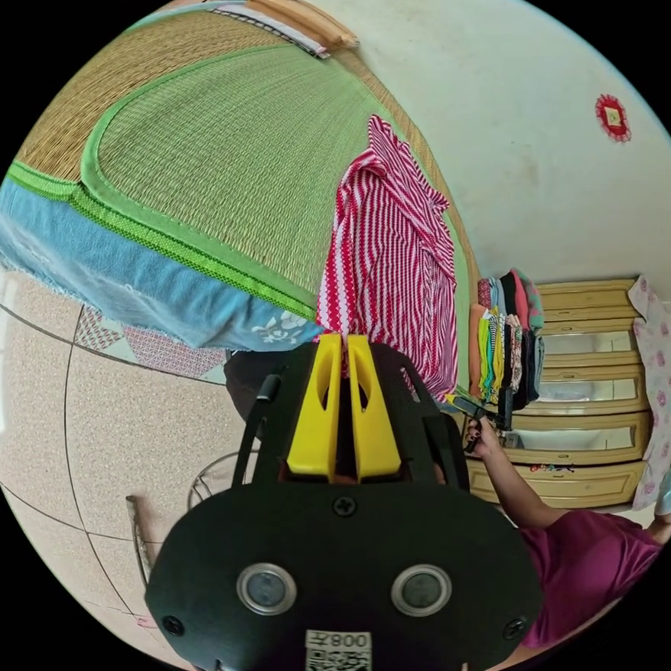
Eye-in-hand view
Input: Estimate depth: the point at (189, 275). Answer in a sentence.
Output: The estimated depth of the point at (189, 275) from the camera is 17.2 centimetres.
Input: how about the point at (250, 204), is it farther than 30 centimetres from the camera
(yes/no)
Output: no
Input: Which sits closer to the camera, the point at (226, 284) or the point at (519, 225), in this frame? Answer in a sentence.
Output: Of the point at (519, 225) and the point at (226, 284), the one nearer the lens is the point at (226, 284).
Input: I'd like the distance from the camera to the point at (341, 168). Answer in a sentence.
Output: Along the camera's viewing axis, the point at (341, 168) is 32.8 centimetres out.
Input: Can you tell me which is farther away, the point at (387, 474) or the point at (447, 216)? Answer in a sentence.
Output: As for the point at (387, 474) and the point at (447, 216), the farther away is the point at (447, 216).
